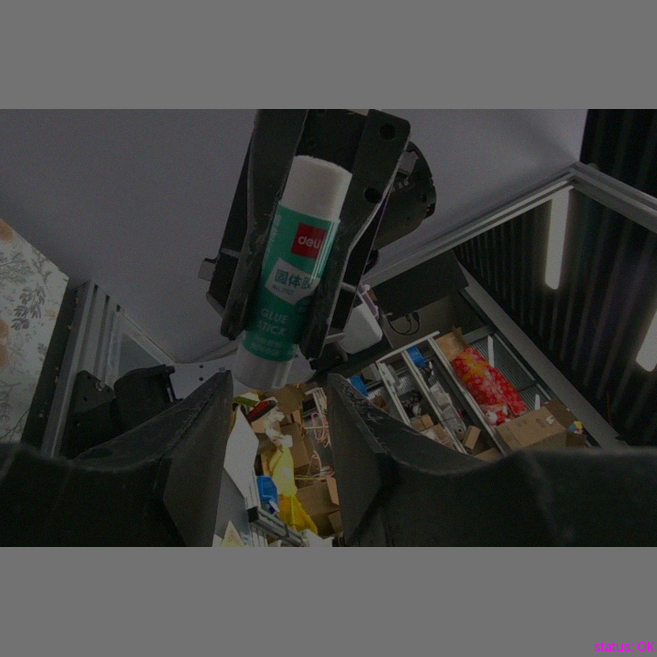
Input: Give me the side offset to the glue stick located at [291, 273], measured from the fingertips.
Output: 0.5cm to the right
